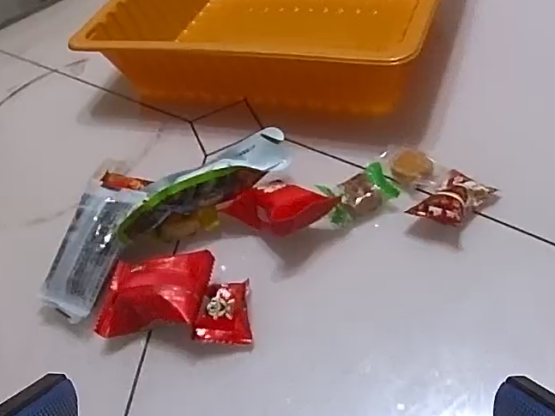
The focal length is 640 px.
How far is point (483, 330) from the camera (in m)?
0.32
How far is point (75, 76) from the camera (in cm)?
56.9
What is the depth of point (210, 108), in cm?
48.8
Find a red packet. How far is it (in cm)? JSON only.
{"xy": [159, 290], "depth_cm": 33.6}
